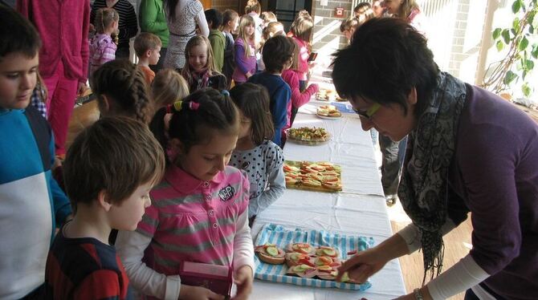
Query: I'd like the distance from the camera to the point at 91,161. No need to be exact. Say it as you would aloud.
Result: Two hundred one centimetres.
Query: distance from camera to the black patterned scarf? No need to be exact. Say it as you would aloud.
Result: Two hundred twenty-five centimetres.
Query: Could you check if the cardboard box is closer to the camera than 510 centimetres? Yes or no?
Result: Yes.
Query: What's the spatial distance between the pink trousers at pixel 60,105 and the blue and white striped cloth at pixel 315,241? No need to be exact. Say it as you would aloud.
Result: Two hundred twenty-one centimetres.
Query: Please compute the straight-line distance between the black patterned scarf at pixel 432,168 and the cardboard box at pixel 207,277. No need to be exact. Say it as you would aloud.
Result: Seventy-three centimetres.
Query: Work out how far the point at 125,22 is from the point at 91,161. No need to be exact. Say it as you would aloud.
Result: Four hundred thirty-one centimetres.
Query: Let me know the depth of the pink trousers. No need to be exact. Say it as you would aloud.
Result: Four hundred forty-four centimetres.
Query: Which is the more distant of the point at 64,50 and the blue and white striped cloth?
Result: The point at 64,50.
